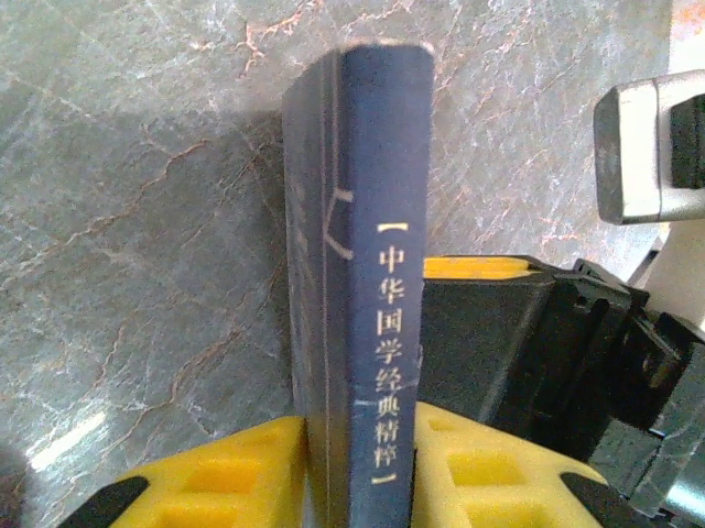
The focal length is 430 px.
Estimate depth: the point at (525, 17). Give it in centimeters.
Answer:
That's 22.1 cm.
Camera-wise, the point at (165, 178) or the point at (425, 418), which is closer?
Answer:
The point at (425, 418) is closer.
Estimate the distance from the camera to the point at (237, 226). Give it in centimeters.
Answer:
I'd estimate 14.4 cm.
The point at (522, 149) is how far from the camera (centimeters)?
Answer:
24.5 cm, roughly.
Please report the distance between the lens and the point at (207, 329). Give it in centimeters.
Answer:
The point at (207, 329) sits about 14.5 cm away.
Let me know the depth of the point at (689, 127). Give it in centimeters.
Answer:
It's about 10.9 cm away.
